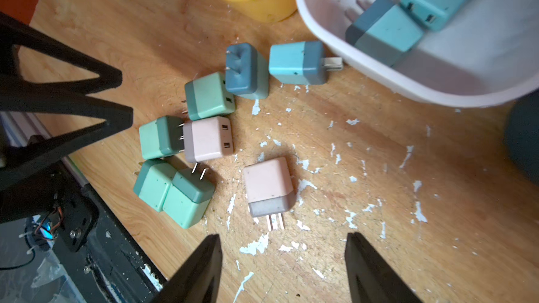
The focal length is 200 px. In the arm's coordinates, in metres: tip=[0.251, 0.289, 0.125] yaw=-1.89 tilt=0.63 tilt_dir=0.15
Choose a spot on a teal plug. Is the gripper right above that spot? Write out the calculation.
Teal plug: pixel (191, 191)
Where the gripper would land: (319, 194)
Gap right in the picture ~ -0.131 m
Gap up in the picture ~ -0.002 m
Picture right, in the arm's axes = (cos(yaw), sin(yaw)) = (cos(-1.89), sin(-1.89)) = (-0.314, -0.949)
Picture up, in the arm's axes = (-sin(yaw), cos(yaw)) = (0.949, -0.314)
Move = gap right * picture right + gap up * picture up = -0.131 * (-0.314, -0.949) + (-0.002) * (0.949, -0.314) = (0.039, 0.125) m
Goal = tip + move = (0.251, 0.289) + (0.039, 0.125) = (0.290, 0.414) m
Distance to move = sqrt(0.039**2 + 0.125**2) = 0.131 m
Lined up (within 0.02 m)? 0.131 >= 0.02, so no
